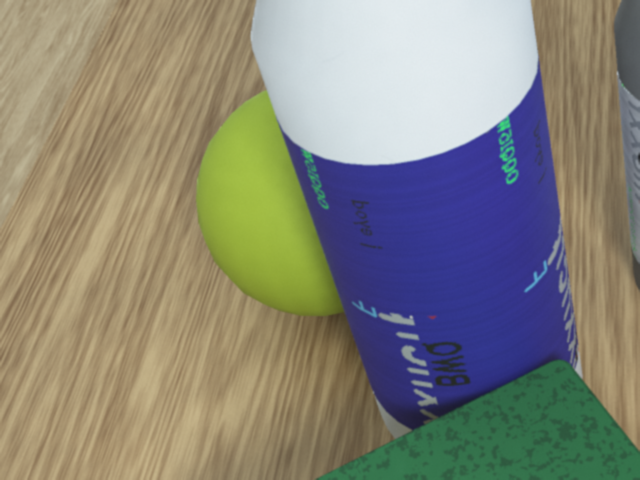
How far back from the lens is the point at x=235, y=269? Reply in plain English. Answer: From the viewpoint of this photo, the point at x=235, y=269 is 353 millimeters away.
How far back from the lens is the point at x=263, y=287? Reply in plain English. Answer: From the viewpoint of this photo, the point at x=263, y=287 is 351 millimeters away.
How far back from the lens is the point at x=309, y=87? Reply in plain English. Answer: From the viewpoint of this photo, the point at x=309, y=87 is 237 millimeters away.
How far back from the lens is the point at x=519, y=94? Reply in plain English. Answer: From the viewpoint of this photo, the point at x=519, y=94 is 247 millimeters away.
